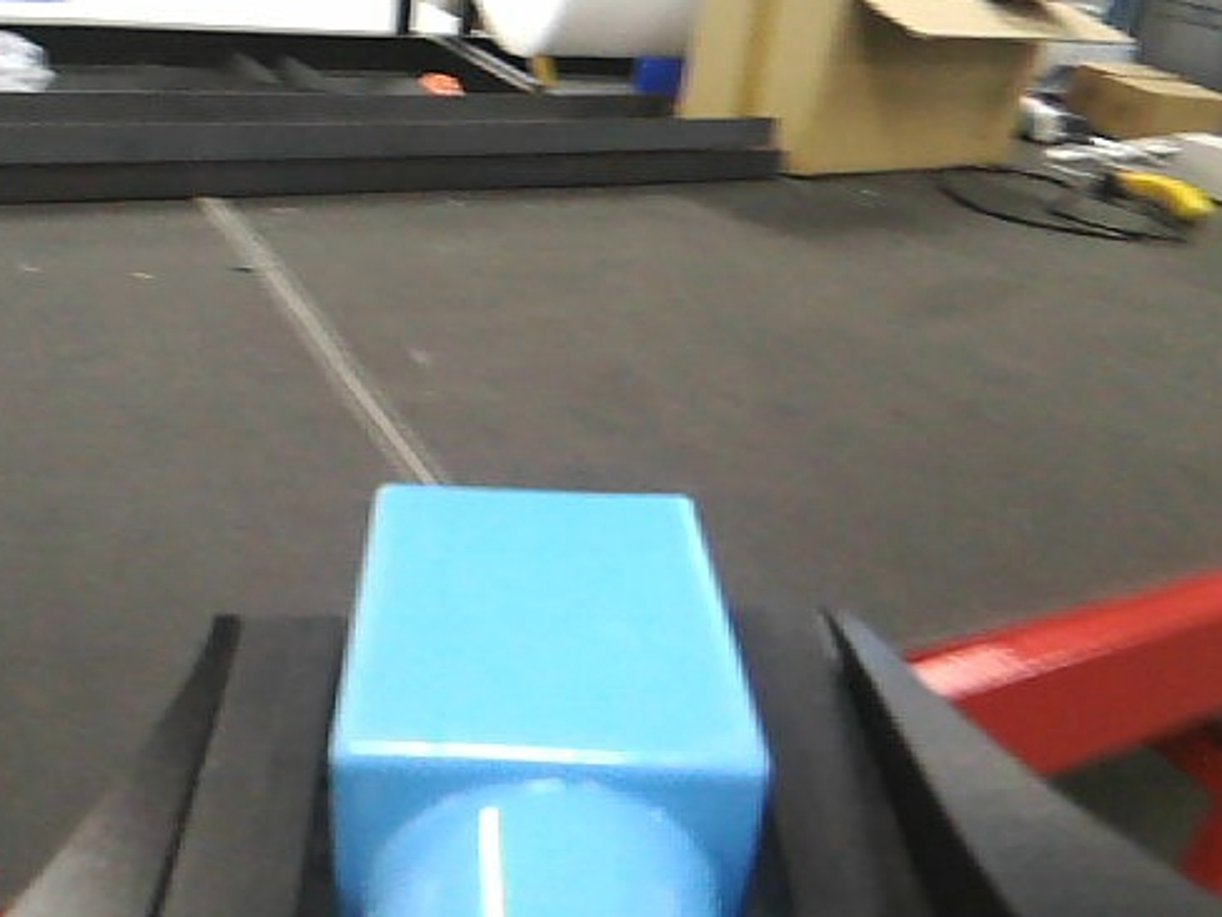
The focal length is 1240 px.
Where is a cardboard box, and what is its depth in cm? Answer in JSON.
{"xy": [872, 71], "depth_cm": 156.1}
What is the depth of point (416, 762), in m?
0.085
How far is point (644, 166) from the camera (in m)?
1.532
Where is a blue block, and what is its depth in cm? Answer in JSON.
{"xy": [552, 765], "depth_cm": 8.4}
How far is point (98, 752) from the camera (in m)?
0.582
